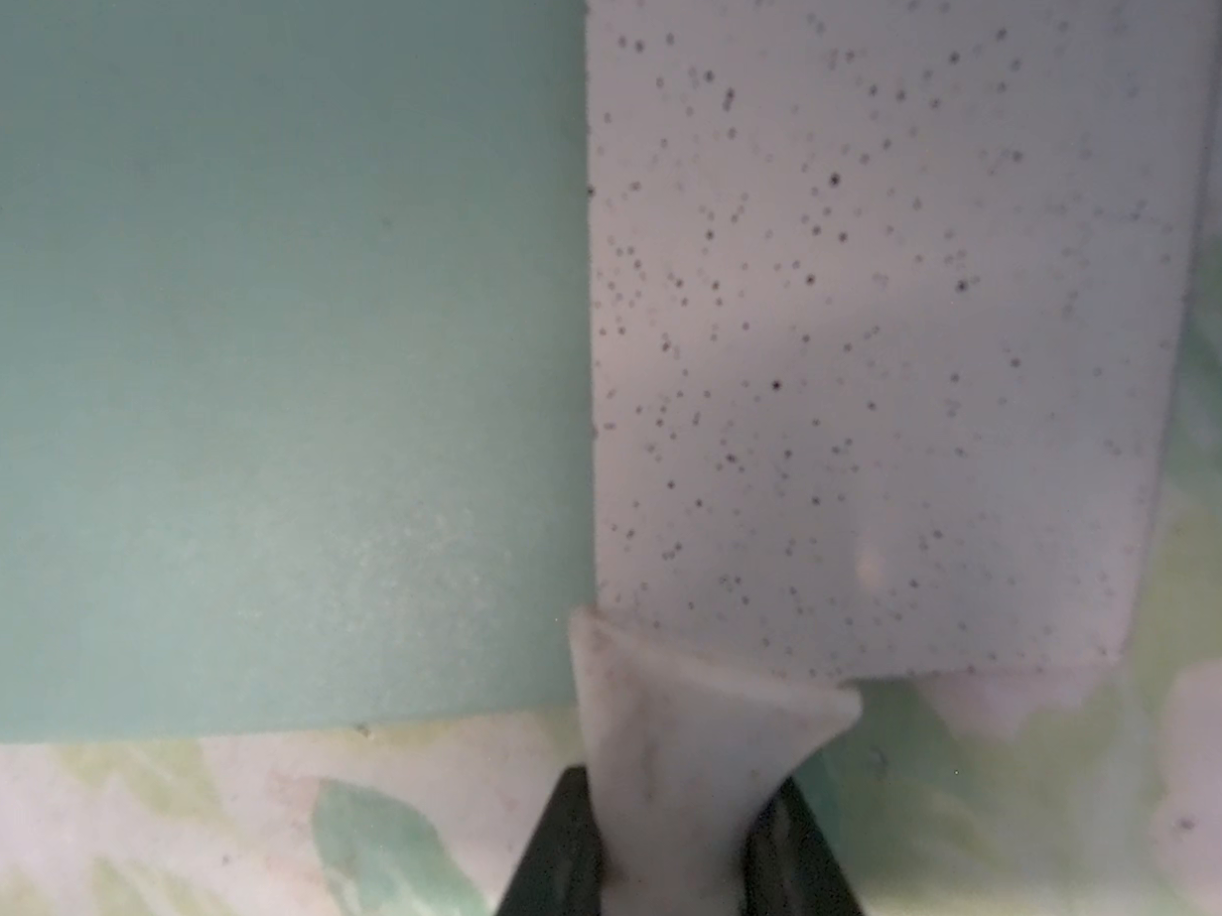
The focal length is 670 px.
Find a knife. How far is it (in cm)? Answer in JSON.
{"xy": [882, 255], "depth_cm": 7.9}
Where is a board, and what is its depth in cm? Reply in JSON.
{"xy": [108, 255], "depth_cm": 8.3}
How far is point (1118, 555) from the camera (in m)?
0.08
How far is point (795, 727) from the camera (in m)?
0.08
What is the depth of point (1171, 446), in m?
0.08
